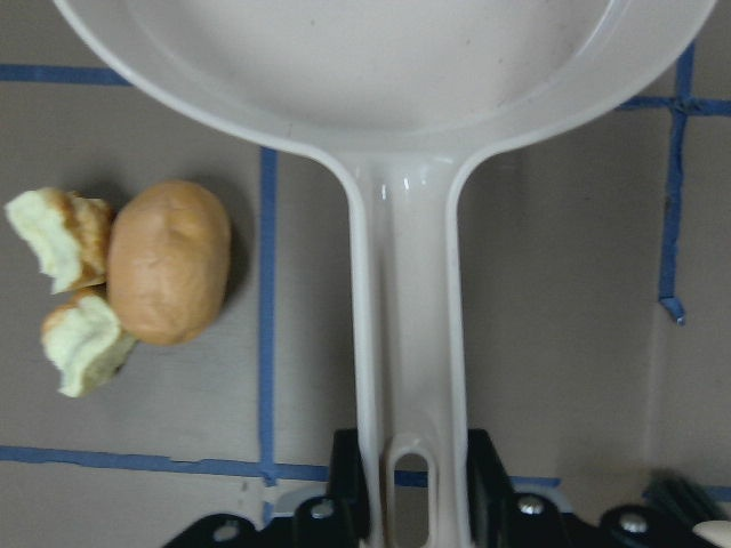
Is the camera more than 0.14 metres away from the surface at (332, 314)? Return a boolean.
True
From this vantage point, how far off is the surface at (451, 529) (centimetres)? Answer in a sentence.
The distance from the camera to the surface at (451, 529) is 15.1 centimetres.
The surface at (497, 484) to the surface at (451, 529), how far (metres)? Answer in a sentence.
The direct distance between the surface at (497, 484) and the surface at (451, 529) works out to 0.035 metres.
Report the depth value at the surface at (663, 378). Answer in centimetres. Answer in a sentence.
The z-distance from the camera to the surface at (663, 378) is 32.8 centimetres.
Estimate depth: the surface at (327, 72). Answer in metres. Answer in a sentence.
The distance between the lens and the surface at (327, 72) is 0.200 metres.
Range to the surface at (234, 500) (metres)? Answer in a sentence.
Measured from the camera, the surface at (234, 500) is 0.339 metres away.
